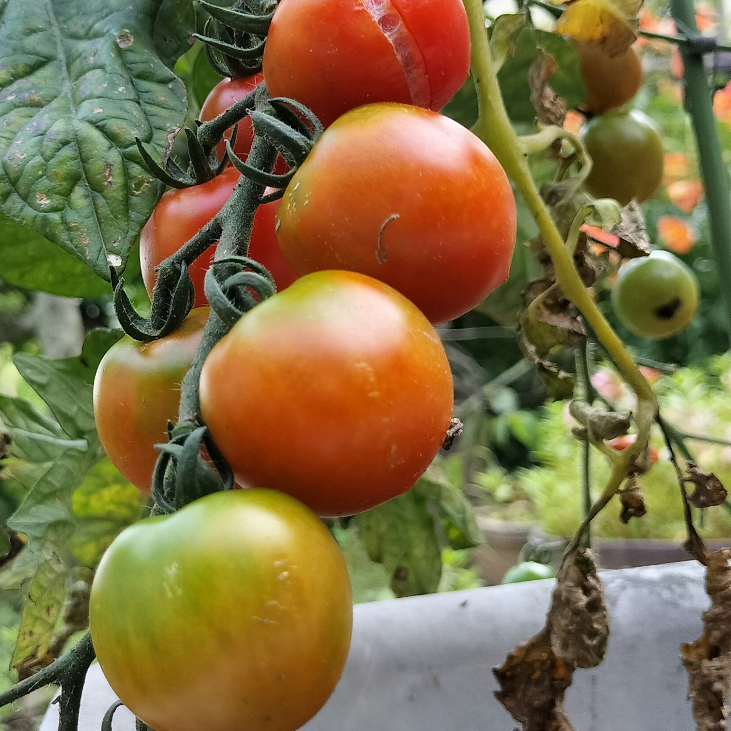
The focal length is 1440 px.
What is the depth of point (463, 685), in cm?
50.9
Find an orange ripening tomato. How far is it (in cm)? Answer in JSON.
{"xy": [330, 392], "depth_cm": 23.2}
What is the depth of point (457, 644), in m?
0.51
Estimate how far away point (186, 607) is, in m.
0.23
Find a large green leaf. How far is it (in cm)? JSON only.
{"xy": [47, 76], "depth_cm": 29.3}
